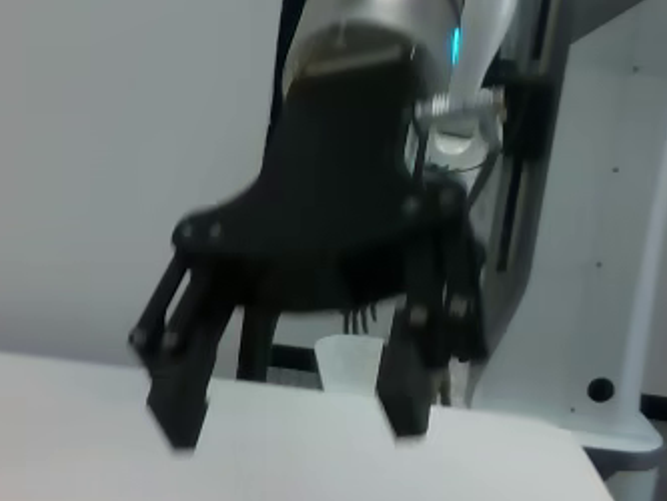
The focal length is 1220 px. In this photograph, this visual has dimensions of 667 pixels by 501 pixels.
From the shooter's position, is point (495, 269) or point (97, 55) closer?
point (97, 55)

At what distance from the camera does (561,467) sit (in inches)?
28.53

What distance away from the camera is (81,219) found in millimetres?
784

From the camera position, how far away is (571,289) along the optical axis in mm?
1974

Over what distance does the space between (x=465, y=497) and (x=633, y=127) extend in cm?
135.2

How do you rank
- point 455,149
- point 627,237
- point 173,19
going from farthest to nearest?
point 627,237
point 455,149
point 173,19

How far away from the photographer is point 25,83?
0.76m

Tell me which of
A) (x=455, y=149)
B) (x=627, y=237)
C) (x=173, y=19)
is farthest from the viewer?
(x=627, y=237)

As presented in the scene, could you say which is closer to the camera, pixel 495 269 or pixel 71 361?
pixel 71 361

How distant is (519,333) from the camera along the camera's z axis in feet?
6.53

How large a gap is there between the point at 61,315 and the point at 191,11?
0.718 feet

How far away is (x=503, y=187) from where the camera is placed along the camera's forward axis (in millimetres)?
1936

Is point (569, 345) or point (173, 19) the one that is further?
point (569, 345)

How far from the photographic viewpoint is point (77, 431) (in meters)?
0.67

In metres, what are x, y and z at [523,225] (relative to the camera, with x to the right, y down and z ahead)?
(0.293, -0.040, 1.942)

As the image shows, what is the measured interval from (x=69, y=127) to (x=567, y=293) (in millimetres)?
1327

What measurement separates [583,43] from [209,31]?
4.012ft

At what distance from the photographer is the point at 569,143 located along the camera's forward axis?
1.92 metres

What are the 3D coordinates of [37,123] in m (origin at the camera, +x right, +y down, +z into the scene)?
(-0.190, -0.081, 0.766)

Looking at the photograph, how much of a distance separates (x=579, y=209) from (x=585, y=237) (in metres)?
0.05

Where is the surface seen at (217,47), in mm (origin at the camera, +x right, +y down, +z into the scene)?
(-73, -129, 764)

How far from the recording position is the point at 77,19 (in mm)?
752

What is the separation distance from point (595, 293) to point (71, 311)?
51.91 inches
